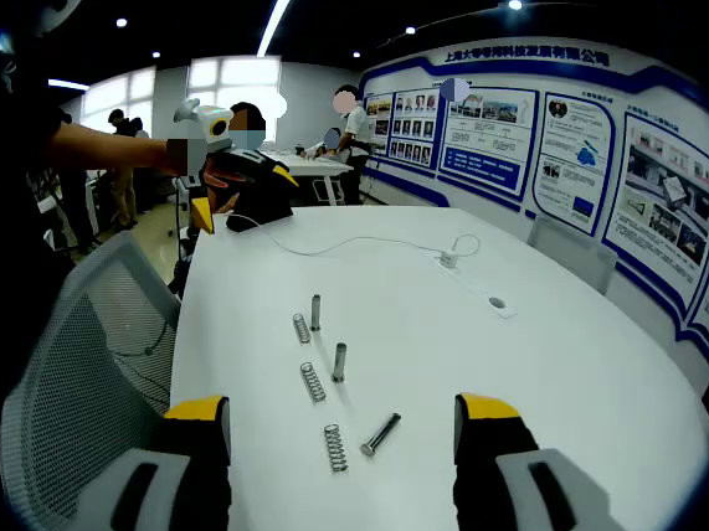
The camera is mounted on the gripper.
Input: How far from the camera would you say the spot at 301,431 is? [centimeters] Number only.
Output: 23.0
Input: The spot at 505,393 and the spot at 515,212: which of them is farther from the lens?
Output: spot at 515,212
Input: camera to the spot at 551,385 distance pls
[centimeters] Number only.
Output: 29.7
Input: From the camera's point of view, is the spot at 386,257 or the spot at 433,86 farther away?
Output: spot at 433,86
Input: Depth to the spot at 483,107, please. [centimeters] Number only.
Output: 205.4
